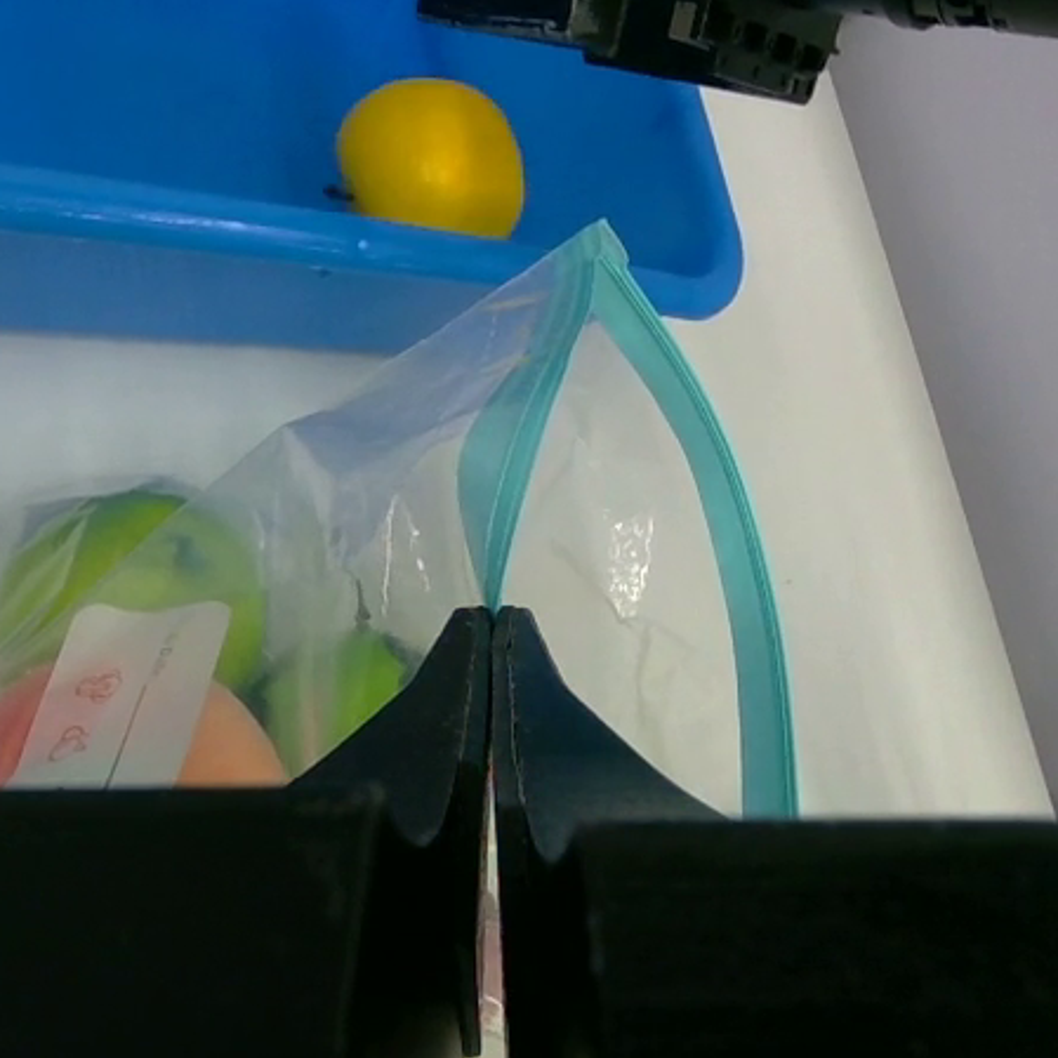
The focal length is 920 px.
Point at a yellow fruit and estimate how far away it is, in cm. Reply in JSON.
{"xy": [430, 154], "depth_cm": 36.7}
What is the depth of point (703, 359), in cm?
56.3
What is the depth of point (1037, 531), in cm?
69.5
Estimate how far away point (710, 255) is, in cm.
38.4
